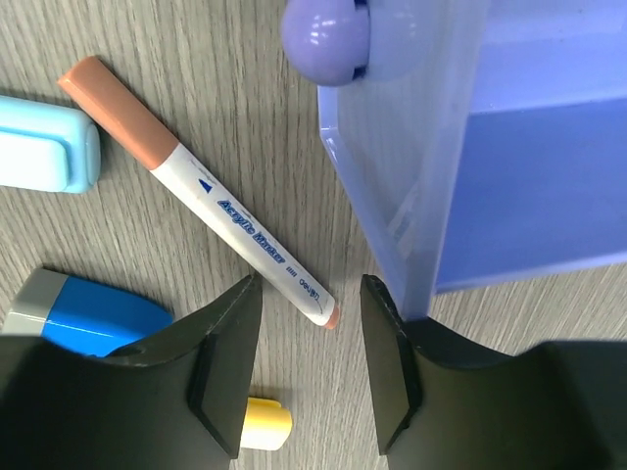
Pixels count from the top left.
The distance from the camera to the spot at column 260, row 77 is 109 millimeters.
The distance between the lens and the spot at column 278, row 346 is 175 millimeters.
When the spot at column 366, row 89 and the spot at column 378, row 412 are compared by distance to the camera, the closer is the spot at column 366, row 89.
Measured from the camera, the spot at column 231, row 123 is 115 millimeters away.
Of the pair the spot at column 522, row 73 and the spot at column 452, row 237, the one farther out is the spot at column 522, row 73.
